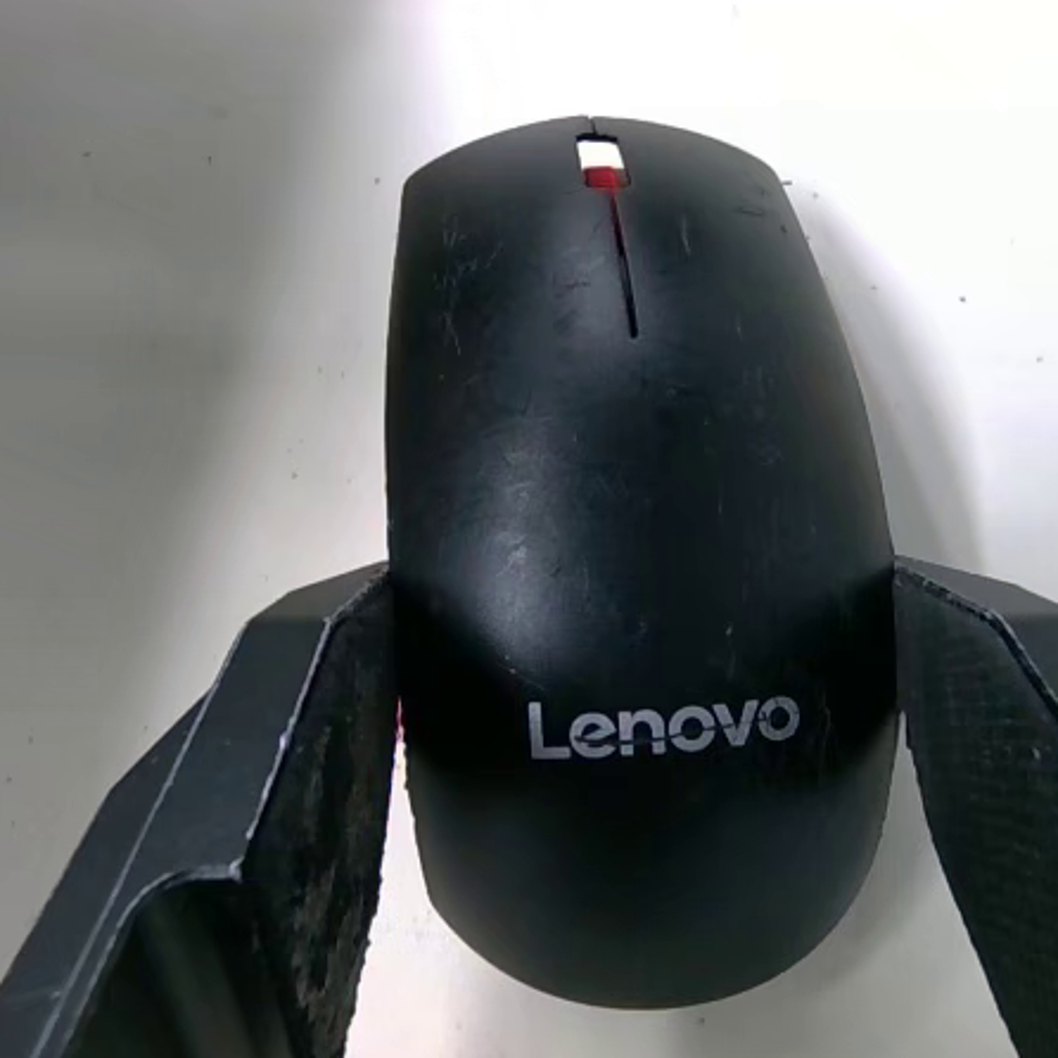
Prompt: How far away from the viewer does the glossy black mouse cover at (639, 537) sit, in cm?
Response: 8.8 cm.

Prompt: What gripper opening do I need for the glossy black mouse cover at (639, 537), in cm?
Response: 5.3 cm.

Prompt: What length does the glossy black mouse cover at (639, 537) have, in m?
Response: 0.104 m.

